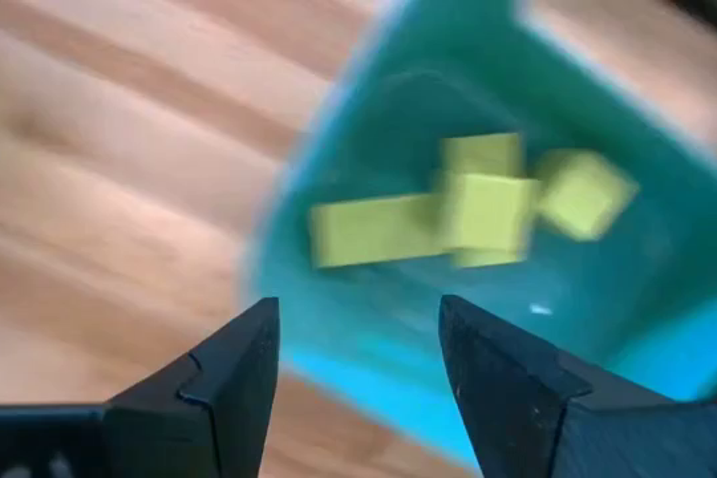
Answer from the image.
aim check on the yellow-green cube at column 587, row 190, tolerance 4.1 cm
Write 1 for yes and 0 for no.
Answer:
0
